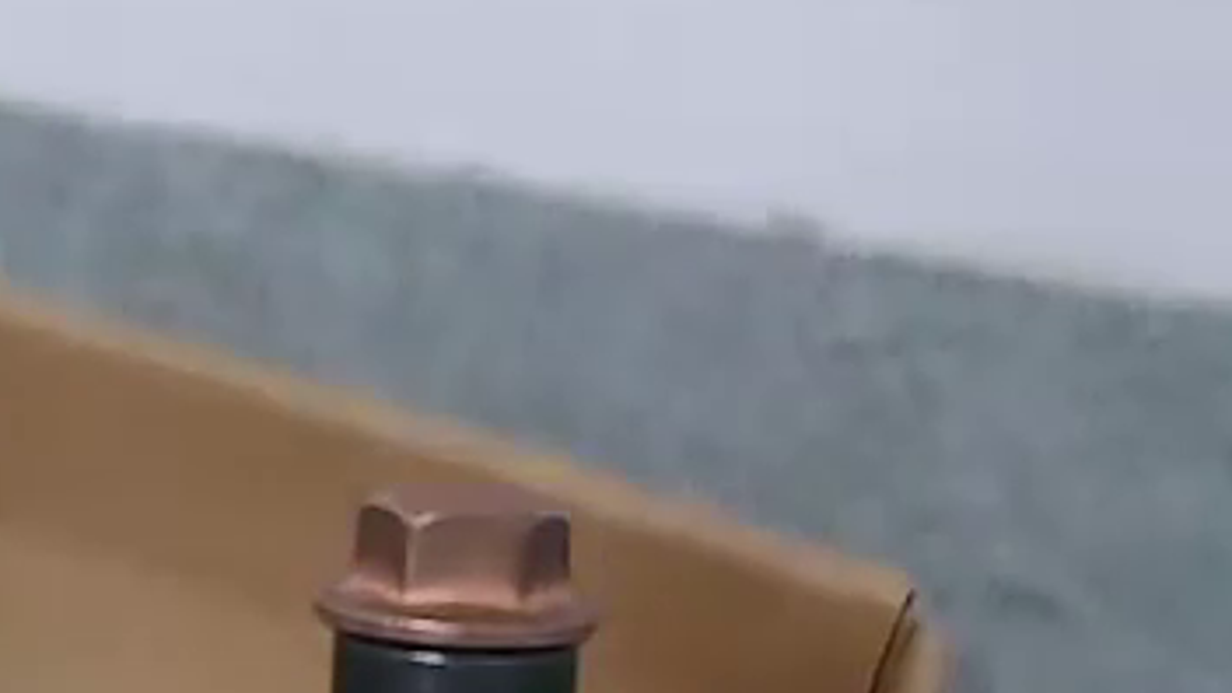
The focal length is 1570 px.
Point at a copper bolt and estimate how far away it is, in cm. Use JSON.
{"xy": [456, 561], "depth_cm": 11.0}
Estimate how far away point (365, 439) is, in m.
0.206
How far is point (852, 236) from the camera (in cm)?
34.8
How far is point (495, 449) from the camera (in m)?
0.208
